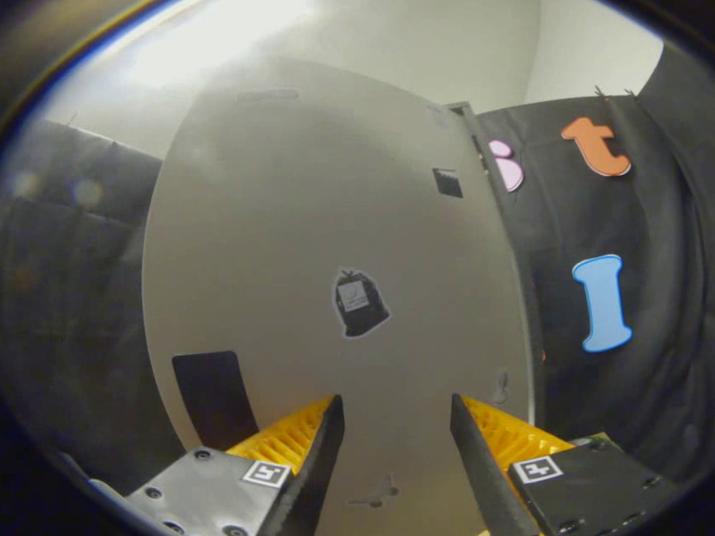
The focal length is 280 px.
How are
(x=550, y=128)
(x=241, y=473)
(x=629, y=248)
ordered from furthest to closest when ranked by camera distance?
(x=550, y=128) → (x=629, y=248) → (x=241, y=473)

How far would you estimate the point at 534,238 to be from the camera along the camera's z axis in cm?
66.0

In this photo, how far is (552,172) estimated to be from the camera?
0.627 m

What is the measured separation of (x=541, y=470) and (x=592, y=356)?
768 mm

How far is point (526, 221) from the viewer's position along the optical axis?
677mm

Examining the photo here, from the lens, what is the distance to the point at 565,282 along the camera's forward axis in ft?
1.935

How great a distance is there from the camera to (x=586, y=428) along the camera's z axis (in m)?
0.467

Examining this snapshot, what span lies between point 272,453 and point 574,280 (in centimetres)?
78.6

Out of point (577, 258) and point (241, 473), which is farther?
point (577, 258)

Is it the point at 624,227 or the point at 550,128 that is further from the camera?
the point at 550,128

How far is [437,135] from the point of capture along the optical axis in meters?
0.304

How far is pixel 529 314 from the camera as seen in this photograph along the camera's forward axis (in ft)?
0.935

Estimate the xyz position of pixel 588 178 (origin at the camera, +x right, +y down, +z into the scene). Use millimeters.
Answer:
(643, -321, 553)

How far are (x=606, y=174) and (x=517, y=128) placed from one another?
0.343 metres

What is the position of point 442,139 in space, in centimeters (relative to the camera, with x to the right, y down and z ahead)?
(9.9, -19.1, 30.6)

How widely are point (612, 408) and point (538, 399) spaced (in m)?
0.587

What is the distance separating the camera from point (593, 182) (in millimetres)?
543

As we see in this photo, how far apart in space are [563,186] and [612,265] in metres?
0.298

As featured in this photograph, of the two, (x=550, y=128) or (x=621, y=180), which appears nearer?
(x=621, y=180)

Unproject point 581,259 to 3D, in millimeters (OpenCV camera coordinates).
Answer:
(591, -39, 564)

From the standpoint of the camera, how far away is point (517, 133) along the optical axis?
0.701 meters

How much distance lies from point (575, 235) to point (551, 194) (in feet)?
0.508

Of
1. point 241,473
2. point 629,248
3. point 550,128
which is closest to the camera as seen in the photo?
point 241,473
